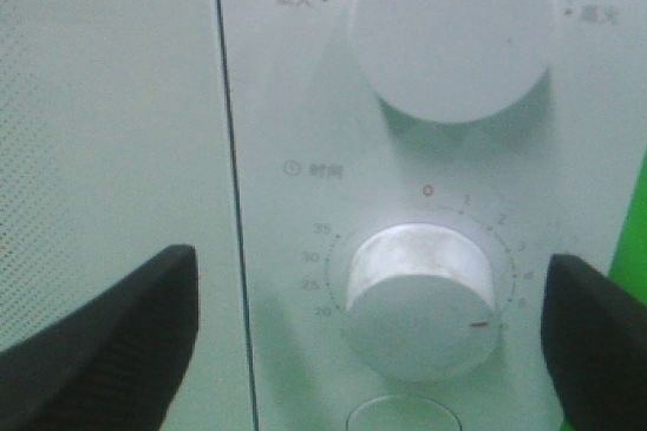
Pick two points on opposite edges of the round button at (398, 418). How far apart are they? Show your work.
Physical size ≈ 3.3 cm
Edges: (347, 418), (457, 418)
Apparent size = 457 - 347 = 110 px
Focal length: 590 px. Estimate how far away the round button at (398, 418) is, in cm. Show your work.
Distance = focal length * physical size / apparent size = 590 * 3.3 / 110 = 17.7 cm
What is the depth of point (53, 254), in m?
0.151
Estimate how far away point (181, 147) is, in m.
0.134
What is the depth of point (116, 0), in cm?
12.1
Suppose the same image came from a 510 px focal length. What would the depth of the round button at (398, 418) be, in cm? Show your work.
Distance = focal length * physical size / apparent size = 510 * 3.3 / 110 = 15.3 cm
